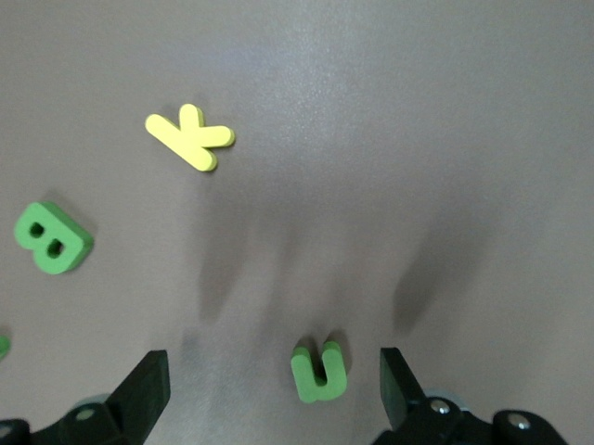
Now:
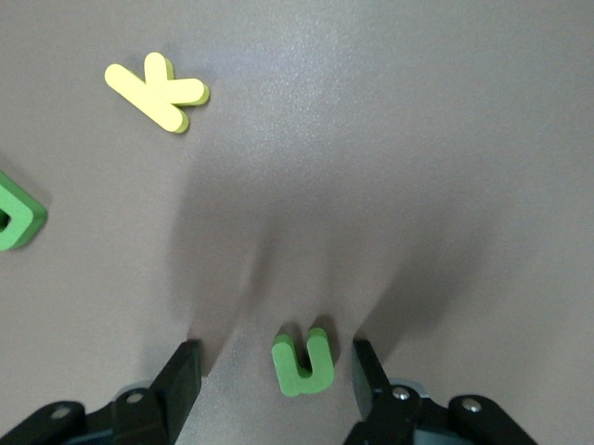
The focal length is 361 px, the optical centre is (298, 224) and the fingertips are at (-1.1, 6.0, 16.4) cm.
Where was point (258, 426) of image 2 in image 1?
[278, 430]
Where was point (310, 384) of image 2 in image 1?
[325, 391]
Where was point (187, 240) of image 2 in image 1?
[215, 262]
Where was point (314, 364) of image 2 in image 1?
[328, 374]
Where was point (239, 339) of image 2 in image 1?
[262, 351]
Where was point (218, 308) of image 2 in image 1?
[242, 321]
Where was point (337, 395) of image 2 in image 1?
[350, 402]
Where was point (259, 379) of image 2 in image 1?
[279, 387]
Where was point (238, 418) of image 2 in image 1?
[261, 422]
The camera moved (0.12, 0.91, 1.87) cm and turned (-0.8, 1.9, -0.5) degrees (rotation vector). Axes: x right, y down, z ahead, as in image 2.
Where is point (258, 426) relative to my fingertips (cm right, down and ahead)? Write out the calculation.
Match in image 1: (278, 430)
Lens distortion: small
With the camera's turn undone = (278, 430) rotated by (0.8, -1.9, 0.5) degrees = (264, 424)
Disparity in x = 264 - 258 = 6 px, too small to triangulate
Depth by eye ~ 15.6 cm
Right of the camera ~ -1.8 cm
Down from the camera ~ 8.9 cm
Offset = (right, down, depth) - fingertips = (-1.8, 8.9, 15.6) - (-1.1, 6.0, 16.4) = (-0.7, 2.9, -0.8) cm
Would closing now pinch that exact spot? no
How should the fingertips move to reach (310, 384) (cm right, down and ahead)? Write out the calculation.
Match in image 1: (325, 391)
Lens distortion: small
With the camera's turn undone = (325, 391) rotated by (0.8, -1.9, 0.5) degrees = (311, 385)
Disparity in x = 311 - 310 = 1 px, too small to triangulate
Depth by eye ~ 14.4 cm
Right of the camera = (x - centre x) * depth / focal length = (310 - 298) * 14.4 / 361 = 0.5 cm
Down from the camera = (y - centre y) * depth / focal length = (384 - 224) * 14.4 / 361 = 6.4 cm
Offset = (right, down, depth) - fingertips = (0.5, 6.4, 14.4) - (-1.1, 6.0, 16.4) = (1.6, 0.4, -2.0) cm
Would closing now pinch that exact spot? yes
